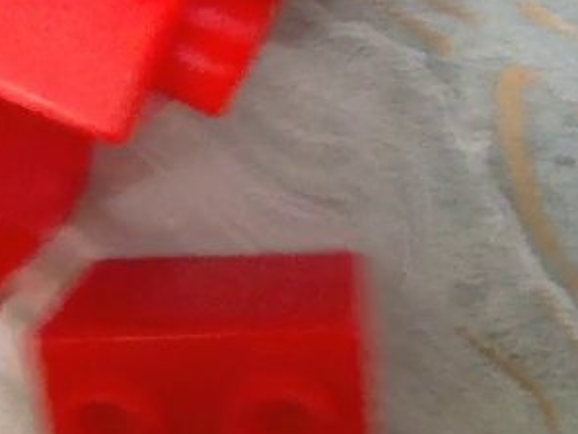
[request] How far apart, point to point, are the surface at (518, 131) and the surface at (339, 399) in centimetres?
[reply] Approx. 3.3 centimetres
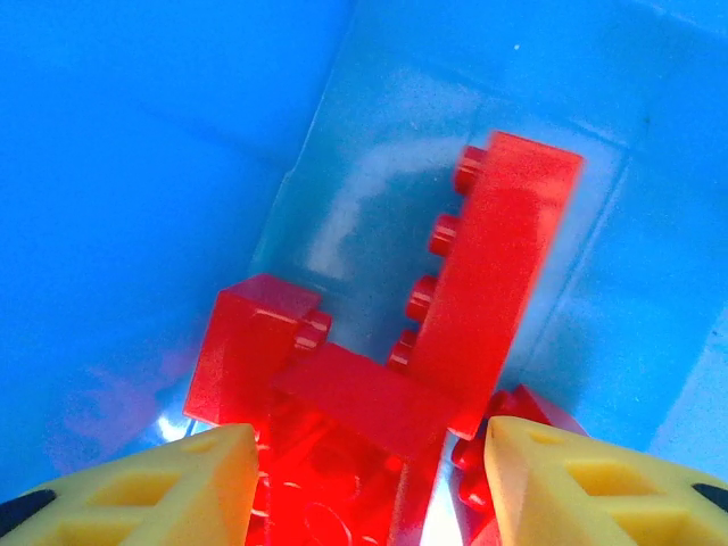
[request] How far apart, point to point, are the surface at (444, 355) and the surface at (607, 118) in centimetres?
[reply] Approx. 7.9 centimetres
